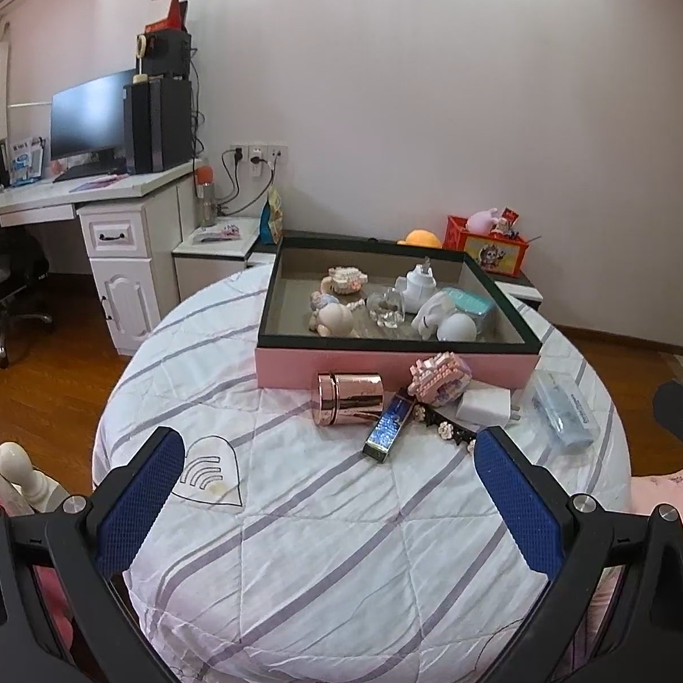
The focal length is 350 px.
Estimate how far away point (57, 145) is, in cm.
115.0
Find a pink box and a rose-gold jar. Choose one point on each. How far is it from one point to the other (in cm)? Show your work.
Pink box: at (292, 352), depth ≈ 29.8 cm
Rose-gold jar: at (345, 399), depth ≈ 26.9 cm
Difference in the image plane ≈ 5.6 cm
Depth difference = 29.8 - 26.9 = 2.9 cm
Straight-line distance = sqrt(difference in the image plane^2 + depth difference^2) = sqrt(5.6^2 + 2.9^2) = 6.3 cm
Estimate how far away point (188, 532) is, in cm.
19.4
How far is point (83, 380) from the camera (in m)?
1.199
